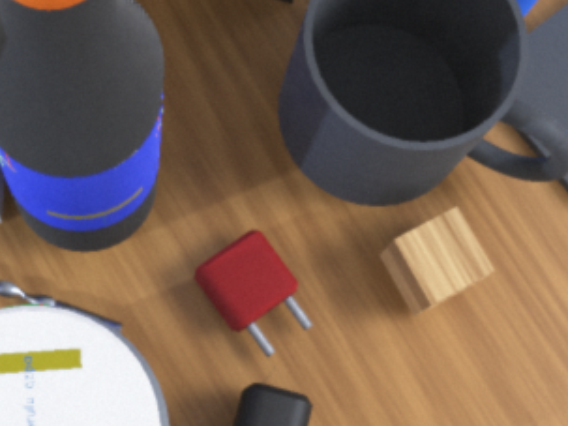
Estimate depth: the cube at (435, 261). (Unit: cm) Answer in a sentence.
That's 48 centimetres.
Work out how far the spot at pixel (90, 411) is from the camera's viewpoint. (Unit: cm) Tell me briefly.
Around 37 centimetres.
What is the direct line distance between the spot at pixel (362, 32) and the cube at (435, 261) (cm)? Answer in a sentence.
My estimate is 11 centimetres.
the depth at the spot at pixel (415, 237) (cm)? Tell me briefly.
Close to 48 centimetres.
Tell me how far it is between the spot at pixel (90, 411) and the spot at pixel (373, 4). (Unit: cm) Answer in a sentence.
That's roughly 23 centimetres.
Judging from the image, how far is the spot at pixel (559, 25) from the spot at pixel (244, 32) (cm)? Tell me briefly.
Roughly 14 centimetres.
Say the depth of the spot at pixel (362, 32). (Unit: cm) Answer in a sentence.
The depth is 53 centimetres.
